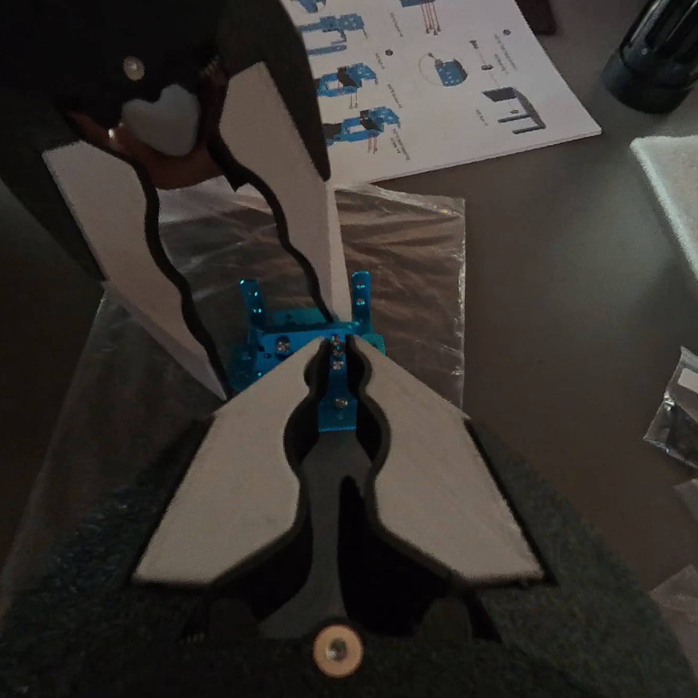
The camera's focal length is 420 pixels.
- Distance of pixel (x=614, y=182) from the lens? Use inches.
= 10.5
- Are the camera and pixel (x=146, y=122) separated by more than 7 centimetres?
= yep
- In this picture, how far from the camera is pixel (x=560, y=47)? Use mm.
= 317
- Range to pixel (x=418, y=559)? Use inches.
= 2.5
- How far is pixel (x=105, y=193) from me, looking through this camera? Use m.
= 0.139
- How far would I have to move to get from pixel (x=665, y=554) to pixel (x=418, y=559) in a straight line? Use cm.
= 17.3
